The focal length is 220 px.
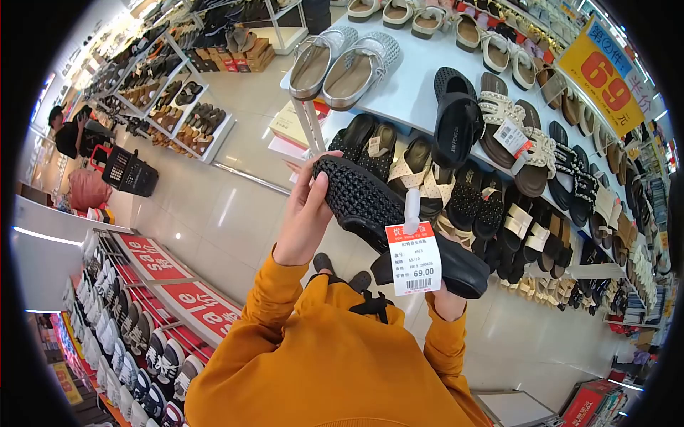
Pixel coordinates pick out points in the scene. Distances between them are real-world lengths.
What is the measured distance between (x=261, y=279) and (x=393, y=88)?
0.394m

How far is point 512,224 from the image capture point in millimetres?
552

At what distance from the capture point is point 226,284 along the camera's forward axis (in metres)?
1.499

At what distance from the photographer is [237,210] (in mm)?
1612

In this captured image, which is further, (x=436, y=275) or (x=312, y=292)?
(x=312, y=292)

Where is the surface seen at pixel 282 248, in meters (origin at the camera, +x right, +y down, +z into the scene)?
(-0.081, 0.031, 0.257)

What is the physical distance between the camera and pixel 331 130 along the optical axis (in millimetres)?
675

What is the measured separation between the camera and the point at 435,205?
60.7cm

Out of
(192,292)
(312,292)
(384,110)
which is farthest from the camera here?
(192,292)

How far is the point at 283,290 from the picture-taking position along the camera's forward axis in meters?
0.304

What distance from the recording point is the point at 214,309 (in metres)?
1.049

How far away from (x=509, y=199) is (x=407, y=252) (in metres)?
0.664

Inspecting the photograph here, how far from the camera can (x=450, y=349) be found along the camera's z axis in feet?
0.988

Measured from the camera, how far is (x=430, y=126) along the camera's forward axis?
0.333 meters

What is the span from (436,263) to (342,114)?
26.01 inches

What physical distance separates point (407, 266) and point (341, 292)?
1.519 feet

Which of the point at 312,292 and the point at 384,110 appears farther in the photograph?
the point at 312,292

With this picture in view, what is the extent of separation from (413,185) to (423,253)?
1.435ft

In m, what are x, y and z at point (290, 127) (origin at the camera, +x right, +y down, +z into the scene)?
(-0.259, -0.419, 0.876)

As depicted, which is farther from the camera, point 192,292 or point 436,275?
point 192,292

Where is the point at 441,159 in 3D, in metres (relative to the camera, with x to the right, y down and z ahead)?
(0.134, -0.094, 0.292)

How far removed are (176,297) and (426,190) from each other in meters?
1.325

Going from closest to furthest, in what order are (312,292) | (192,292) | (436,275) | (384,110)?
(436,275), (384,110), (312,292), (192,292)
